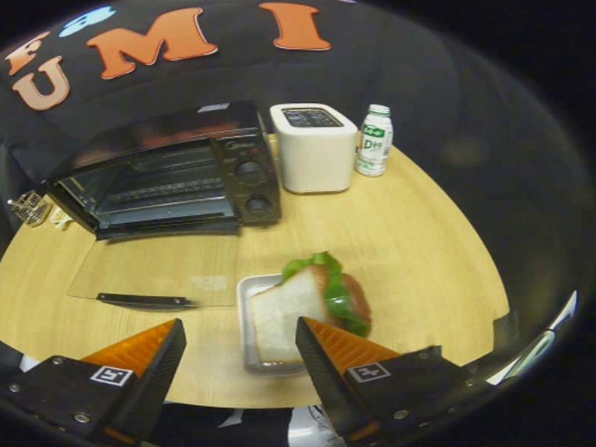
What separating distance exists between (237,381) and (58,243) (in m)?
0.565

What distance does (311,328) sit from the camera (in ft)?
0.428

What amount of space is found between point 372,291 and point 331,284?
6.62 inches

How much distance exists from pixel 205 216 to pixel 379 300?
0.299 meters

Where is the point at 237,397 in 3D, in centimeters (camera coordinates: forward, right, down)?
(22.2, -5.8, 24.3)

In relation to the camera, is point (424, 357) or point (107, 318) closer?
point (424, 357)

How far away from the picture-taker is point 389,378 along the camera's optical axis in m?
0.070

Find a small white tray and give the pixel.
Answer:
(249, 312)

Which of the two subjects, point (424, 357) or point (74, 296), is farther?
point (74, 296)

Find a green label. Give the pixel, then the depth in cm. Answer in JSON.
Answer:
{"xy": [374, 130], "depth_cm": 43.9}

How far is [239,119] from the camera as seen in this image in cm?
29.4

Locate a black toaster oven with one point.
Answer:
[173, 170]

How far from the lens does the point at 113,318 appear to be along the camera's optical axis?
278 millimetres

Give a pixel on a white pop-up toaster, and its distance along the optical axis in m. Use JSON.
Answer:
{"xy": [314, 147], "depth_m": 0.365}

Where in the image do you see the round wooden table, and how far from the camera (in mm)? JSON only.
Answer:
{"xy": [413, 245], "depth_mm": 372}

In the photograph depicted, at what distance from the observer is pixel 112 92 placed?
506 millimetres

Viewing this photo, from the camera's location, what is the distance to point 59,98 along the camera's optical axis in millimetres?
432

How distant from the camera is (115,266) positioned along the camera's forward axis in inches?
13.63

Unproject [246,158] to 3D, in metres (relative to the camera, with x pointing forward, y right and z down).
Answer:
(0.267, -0.056, -0.085)

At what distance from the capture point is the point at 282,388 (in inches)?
9.25

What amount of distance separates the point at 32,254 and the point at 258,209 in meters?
0.649

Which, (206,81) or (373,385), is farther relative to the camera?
(206,81)
